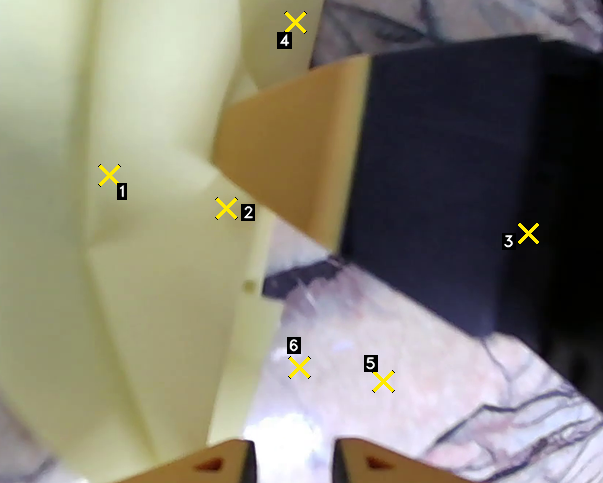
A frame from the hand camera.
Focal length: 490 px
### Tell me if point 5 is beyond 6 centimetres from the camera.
Yes

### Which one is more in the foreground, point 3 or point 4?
Point 3

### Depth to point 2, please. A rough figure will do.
Approx. 12 centimetres

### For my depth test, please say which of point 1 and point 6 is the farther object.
Point 6

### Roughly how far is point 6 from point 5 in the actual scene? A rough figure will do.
Approx. 3 centimetres

